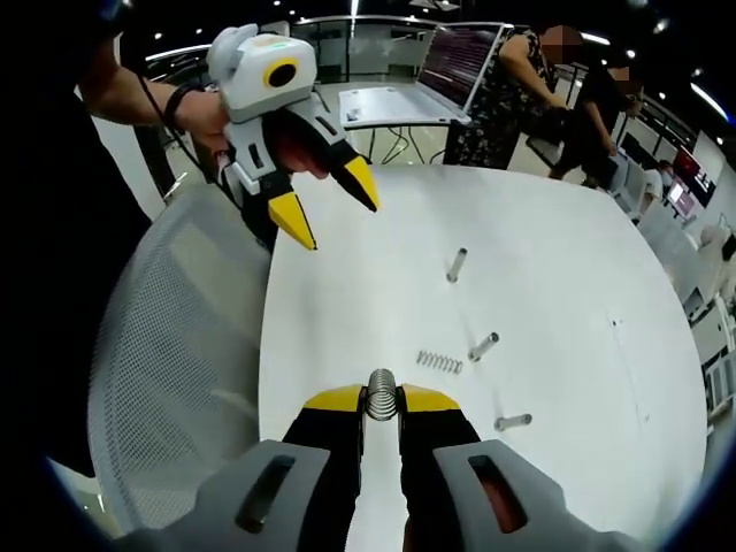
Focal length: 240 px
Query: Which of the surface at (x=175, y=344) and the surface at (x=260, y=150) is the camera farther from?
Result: surface at (x=175, y=344)
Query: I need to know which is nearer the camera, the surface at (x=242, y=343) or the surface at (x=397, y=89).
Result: surface at (x=242, y=343)
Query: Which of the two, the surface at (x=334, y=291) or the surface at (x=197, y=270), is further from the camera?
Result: surface at (x=334, y=291)
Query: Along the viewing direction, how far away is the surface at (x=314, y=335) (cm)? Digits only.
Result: 28.0
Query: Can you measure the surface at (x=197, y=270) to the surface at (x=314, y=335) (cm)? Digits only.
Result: 16.9
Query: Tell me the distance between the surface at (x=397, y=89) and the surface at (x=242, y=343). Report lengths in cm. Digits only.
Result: 72.5
